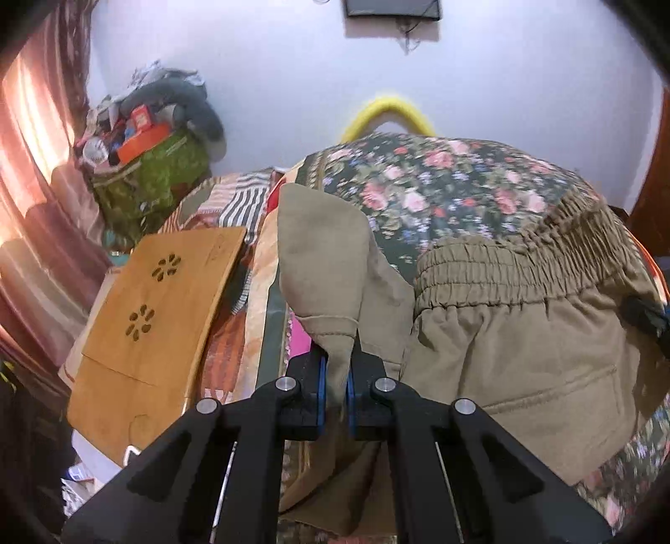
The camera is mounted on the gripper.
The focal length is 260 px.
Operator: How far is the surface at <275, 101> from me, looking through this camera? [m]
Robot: Roughly 1.036 meters from the viewpoint.
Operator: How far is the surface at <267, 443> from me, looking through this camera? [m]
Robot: Roughly 0.053 meters from the viewpoint.
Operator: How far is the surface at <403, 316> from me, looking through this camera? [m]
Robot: Roughly 0.142 meters from the viewpoint.
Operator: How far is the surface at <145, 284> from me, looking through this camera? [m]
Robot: Roughly 0.428 meters from the viewpoint.
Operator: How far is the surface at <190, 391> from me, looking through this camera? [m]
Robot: Roughly 0.296 meters from the viewpoint.
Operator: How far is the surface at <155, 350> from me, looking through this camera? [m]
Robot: Roughly 0.332 meters from the viewpoint.
